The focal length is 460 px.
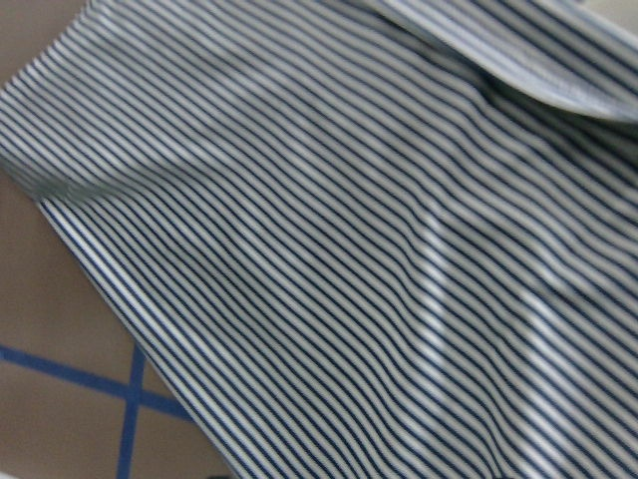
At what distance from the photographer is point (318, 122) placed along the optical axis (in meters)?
0.257

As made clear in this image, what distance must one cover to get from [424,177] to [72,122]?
0.811ft

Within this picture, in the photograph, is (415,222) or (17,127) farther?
(17,127)

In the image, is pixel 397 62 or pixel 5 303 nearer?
pixel 397 62

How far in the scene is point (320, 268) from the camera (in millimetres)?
256

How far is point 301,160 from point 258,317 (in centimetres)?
9.5

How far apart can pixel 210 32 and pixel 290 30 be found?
0.184 feet

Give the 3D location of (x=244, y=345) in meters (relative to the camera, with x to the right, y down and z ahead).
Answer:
(-0.045, 0.064, 0.274)

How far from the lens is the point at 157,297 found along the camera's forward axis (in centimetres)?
29.7

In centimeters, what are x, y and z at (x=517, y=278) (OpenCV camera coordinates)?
(9.2, 1.9, 21.4)

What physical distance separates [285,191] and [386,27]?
103 millimetres

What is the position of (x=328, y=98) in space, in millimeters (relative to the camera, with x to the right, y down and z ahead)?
(5, -77, 255)

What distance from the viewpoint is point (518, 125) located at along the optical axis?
218mm

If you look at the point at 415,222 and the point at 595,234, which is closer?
the point at 595,234

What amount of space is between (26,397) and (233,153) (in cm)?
23.4

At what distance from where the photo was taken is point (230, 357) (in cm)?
27.6

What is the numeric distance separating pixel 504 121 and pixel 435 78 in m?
0.041

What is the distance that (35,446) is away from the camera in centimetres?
32.3

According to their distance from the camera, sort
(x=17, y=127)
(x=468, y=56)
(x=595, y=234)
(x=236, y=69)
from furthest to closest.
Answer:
(x=17, y=127), (x=236, y=69), (x=468, y=56), (x=595, y=234)

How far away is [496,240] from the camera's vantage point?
0.218m

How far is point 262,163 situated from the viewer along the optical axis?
0.273 metres

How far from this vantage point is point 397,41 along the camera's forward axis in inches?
9.46

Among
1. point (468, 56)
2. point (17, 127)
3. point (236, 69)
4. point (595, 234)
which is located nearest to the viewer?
point (595, 234)
